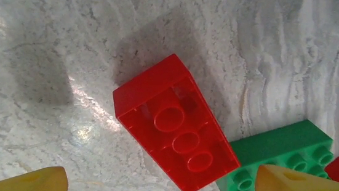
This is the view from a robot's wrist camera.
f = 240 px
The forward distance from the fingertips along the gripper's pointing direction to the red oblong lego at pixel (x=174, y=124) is 1.4 cm.
